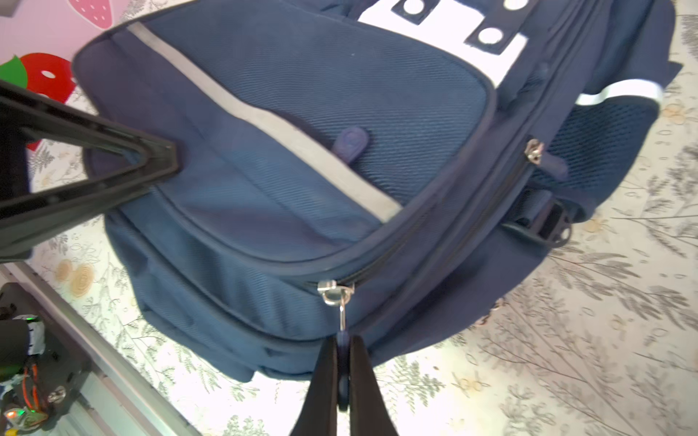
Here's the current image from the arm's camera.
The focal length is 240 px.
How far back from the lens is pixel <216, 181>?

11.8 cm

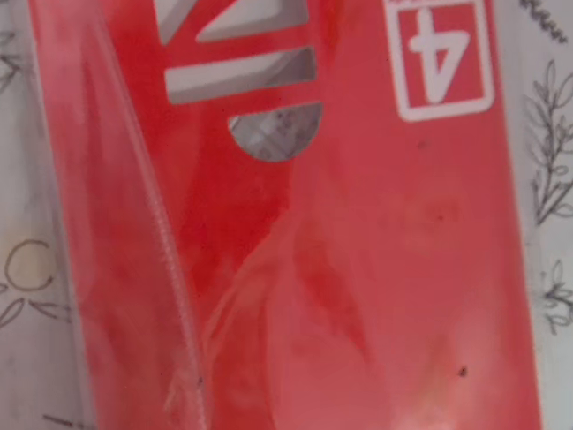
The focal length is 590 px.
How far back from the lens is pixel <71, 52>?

9.3 cm

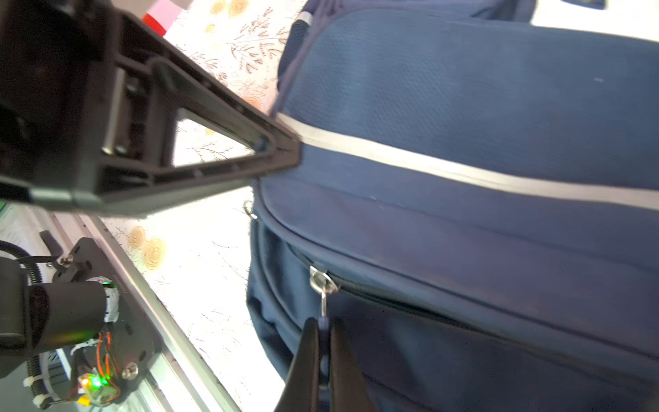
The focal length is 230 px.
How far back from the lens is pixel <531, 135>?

9.1 cm

